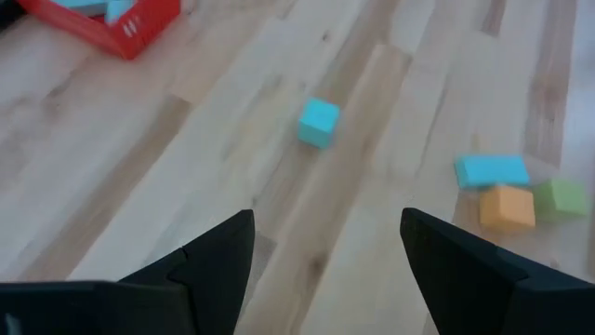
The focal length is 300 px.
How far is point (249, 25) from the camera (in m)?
0.345
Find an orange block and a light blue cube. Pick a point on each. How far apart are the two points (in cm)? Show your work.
Orange block: pixel (507, 212), depth ~ 24.5 cm
Light blue cube: pixel (319, 119), depth ~ 26.6 cm
Offset across the image ~ 17.3 cm
Depth offset = 26.6 - 24.5 = 2.1 cm
Straight-line distance = sqrt(offset across the image**2 + depth offset**2) = sqrt(17.3**2 + 2.1**2) = 17.4 cm
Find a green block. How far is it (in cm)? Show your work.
Pixel: (559, 194)
Edges: (558, 179), (562, 219)
Apparent size = sqrt((562 - 558)**2 + (219 - 179)**2) = 40 px
Real size ~ 3.5 cm
Depth = focal length * real size / apparent size = 300 * 3.5 / 40 = 26.2 cm
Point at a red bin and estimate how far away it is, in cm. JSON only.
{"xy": [123, 37], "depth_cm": 28.2}
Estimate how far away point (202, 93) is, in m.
0.303
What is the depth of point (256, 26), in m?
0.346
